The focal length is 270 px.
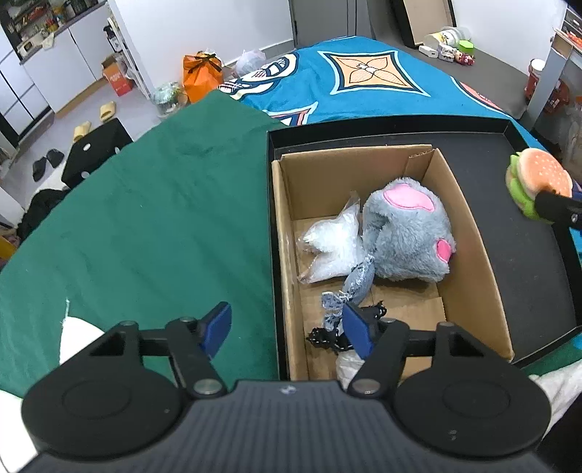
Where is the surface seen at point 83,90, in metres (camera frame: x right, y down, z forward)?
(-1.787, -1.339, 1.593)

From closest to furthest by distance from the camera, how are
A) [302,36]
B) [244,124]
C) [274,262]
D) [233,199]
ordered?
[274,262]
[233,199]
[244,124]
[302,36]

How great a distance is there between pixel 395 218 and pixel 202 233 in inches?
9.02

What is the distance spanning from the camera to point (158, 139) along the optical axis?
0.43m

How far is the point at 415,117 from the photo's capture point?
33.2cm

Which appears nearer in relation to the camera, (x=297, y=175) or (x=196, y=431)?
(x=196, y=431)

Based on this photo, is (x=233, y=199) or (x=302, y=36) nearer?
(x=233, y=199)

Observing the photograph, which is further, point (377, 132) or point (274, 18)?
point (274, 18)

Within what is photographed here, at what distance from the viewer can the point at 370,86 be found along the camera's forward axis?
0.43 meters

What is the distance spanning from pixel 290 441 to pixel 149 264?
328 mm

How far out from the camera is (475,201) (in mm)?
293

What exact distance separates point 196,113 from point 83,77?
2.25 meters

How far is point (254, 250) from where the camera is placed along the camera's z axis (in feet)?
1.01

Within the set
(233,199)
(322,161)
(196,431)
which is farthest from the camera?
(233,199)

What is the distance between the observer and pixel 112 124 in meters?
0.90

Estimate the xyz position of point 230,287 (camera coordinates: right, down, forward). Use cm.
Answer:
(-6.2, 4.9, 29.1)

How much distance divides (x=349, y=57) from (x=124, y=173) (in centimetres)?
51.2

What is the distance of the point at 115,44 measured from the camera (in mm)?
998

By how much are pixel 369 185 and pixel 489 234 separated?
180mm

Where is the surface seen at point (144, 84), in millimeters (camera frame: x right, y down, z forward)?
(-820, -911, 1216)

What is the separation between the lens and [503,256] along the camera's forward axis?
0.26 meters

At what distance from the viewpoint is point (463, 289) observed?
0.20 m

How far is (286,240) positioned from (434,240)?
0.390 feet
